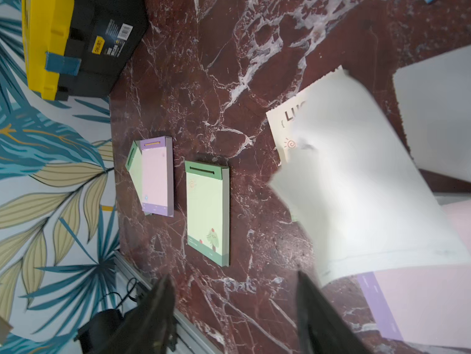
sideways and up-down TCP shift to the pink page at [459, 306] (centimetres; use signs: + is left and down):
[-15.5, 5.8]
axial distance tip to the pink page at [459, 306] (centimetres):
2.7
